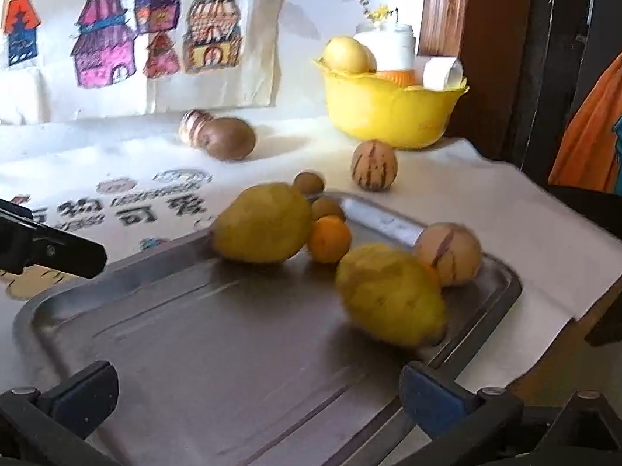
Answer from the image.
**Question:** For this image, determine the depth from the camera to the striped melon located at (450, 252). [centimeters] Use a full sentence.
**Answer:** The range from the camera to the striped melon located at (450, 252) is 27.4cm.

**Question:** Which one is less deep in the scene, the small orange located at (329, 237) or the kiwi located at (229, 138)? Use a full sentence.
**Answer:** Comparing how far the small orange located at (329, 237) and the kiwi located at (229, 138) are from the camera, the nearer is the small orange.

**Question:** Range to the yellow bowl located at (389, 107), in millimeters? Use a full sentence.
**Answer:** The yellow bowl located at (389, 107) is at a depth of 489mm.

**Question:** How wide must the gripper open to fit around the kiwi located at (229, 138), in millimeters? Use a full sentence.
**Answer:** The width across the kiwi located at (229, 138) works out to 64mm.

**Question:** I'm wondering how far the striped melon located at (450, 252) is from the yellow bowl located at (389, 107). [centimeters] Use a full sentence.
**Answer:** distance from the yellow bowl located at (389, 107) to the striped melon located at (450, 252) is roughly 28.1cm

